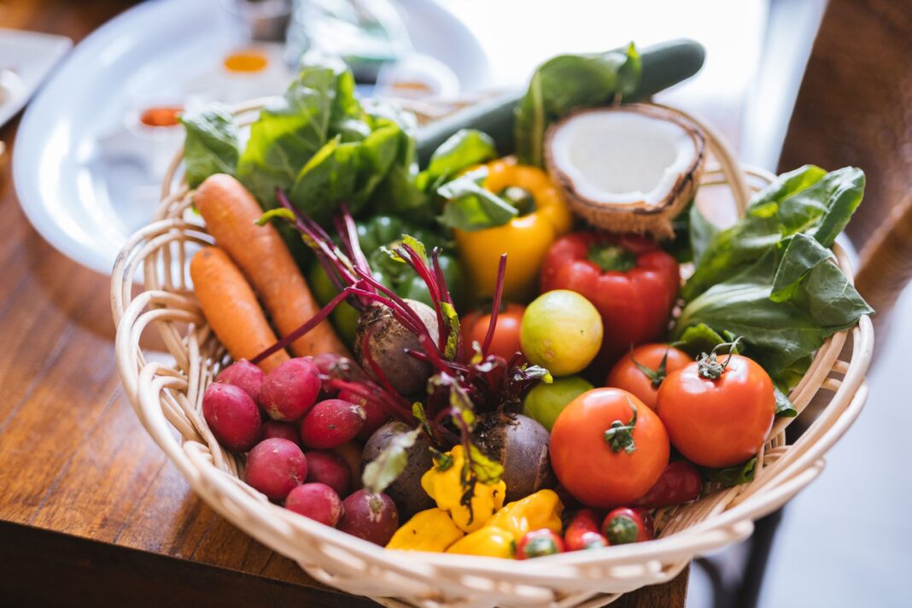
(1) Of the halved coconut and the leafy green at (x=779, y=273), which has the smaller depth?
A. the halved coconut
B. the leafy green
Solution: B.
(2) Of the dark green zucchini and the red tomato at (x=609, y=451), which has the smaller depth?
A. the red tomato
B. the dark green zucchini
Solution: A.
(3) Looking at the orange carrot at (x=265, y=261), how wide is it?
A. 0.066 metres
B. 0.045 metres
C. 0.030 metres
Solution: C.
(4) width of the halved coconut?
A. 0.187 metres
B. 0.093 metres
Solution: B.
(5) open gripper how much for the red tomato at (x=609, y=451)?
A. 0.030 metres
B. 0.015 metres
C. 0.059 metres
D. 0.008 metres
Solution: C.
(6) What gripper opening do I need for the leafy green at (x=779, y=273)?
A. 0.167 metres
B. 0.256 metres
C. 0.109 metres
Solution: C.
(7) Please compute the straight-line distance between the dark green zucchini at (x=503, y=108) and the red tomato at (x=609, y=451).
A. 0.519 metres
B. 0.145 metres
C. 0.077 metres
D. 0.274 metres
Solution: D.
